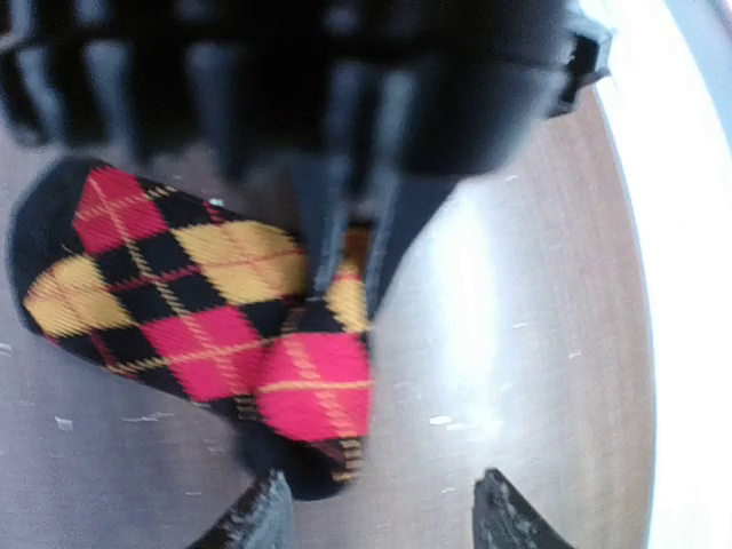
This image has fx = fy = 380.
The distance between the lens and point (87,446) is 12.1 cm.
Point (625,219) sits 17.1 cm from the camera.
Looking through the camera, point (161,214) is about 13.4 cm away.
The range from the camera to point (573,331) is 16.0 cm.
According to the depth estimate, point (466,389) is 14.9 cm from the camera.
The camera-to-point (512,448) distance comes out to 15.1 cm.
